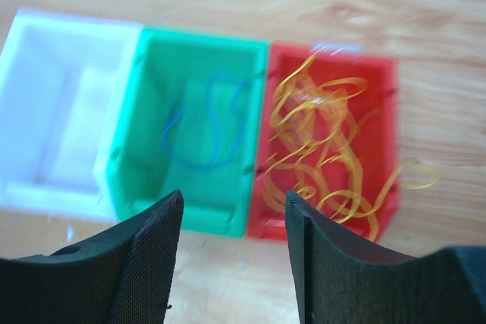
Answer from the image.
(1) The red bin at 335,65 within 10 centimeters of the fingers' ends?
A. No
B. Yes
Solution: A.
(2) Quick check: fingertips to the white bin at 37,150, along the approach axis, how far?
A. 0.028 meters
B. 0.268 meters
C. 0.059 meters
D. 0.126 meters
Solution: D.
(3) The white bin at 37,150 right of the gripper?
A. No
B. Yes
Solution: A.
